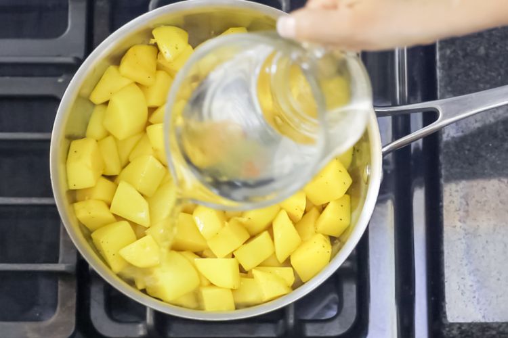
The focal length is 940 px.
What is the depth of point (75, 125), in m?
0.590
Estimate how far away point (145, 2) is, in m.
0.621
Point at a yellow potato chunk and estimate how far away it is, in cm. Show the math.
Pixel: (126, 112)
Opposite edges: (118, 138), (135, 84)
Apparent span = √((135 - 118)² + (138 - 84)²) = 57 px
Physical span ≈ 3.6 cm
Distance from the camera = focal length · physical span / apparent span = 940 · 3.6 / 57 = 59.4 cm
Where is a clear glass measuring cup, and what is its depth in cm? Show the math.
Pixel: (260, 117)
Opposite edges: (168, 158), (366, 73)
Apparent span = √((366 - 168)² + (158 - 73)²) = 215 px
Physical span ≈ 12.0 cm
Distance from the camera = focal length · physical span / apparent span = 940 · 12.0 / 215 = 52.5 cm
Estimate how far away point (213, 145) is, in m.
0.533
